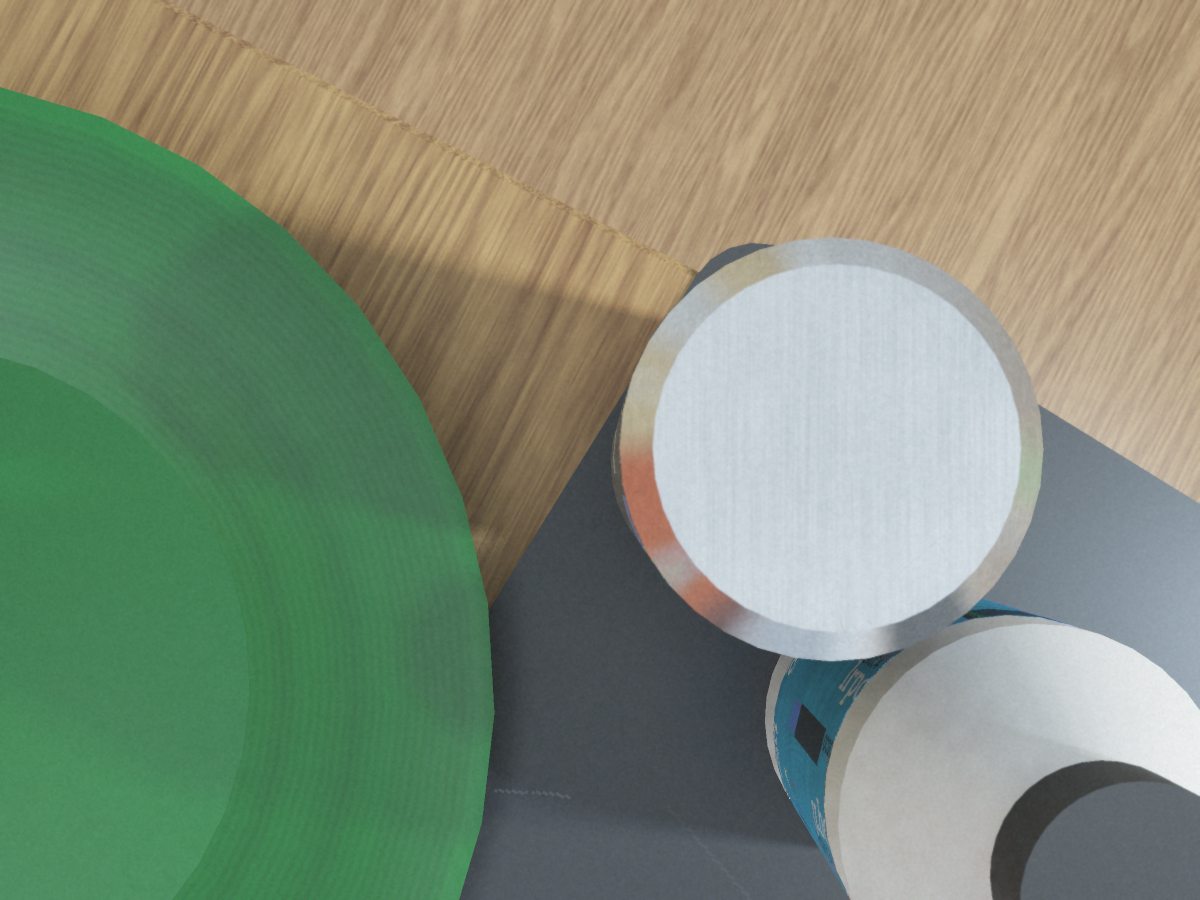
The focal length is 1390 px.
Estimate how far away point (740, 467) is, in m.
0.170
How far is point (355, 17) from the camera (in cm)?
92.1
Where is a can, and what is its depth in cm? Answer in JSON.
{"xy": [829, 449], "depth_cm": 17.0}
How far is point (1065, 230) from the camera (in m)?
0.917
